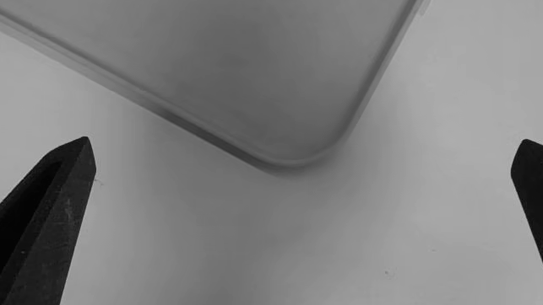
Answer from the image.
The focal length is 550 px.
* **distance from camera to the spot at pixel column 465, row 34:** 293 mm
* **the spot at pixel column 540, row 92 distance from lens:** 286 mm
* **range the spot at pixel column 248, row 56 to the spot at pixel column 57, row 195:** 203 mm
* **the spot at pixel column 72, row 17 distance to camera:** 295 mm
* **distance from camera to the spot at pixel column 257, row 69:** 288 mm
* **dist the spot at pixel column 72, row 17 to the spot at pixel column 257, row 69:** 104 mm
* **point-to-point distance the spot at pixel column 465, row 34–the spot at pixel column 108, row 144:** 195 mm
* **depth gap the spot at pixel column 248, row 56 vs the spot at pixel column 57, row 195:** 193 mm
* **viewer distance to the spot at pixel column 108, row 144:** 283 mm
